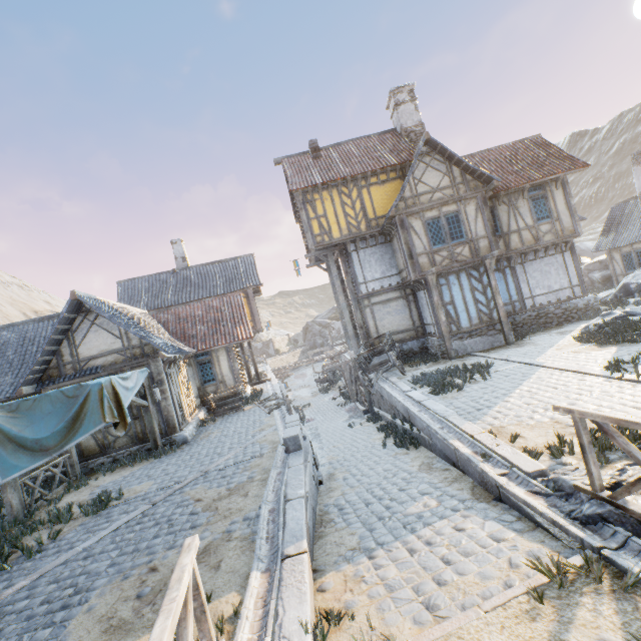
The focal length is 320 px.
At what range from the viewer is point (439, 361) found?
585 inches

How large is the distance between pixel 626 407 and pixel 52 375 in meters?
16.8

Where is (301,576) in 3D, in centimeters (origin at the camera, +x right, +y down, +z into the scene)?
(-22, 305, 382)

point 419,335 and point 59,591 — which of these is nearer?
point 59,591

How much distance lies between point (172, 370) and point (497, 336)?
1446cm

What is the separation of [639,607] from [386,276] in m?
15.2

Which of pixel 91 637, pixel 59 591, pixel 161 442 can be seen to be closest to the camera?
pixel 91 637

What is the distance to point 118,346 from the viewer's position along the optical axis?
40.6 feet

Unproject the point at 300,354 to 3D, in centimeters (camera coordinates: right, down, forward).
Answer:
(-349, 600, 5728)

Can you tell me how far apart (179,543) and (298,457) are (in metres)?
2.83

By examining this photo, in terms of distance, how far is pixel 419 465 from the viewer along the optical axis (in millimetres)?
7402

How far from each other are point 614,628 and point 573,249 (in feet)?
59.3

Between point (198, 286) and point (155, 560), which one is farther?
point (198, 286)

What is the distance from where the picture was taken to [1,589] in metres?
5.54

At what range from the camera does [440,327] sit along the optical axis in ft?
47.7

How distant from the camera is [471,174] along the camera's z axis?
14.6 m

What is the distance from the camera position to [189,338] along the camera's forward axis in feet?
58.1

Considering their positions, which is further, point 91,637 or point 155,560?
point 155,560

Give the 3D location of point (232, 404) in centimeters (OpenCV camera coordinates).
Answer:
(-465, 444, 1702)

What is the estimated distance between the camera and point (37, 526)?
7672mm

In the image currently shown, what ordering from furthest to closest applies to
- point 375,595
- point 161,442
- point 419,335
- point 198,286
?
1. point 198,286
2. point 419,335
3. point 161,442
4. point 375,595

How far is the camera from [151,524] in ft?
21.2

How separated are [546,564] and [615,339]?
1034 centimetres
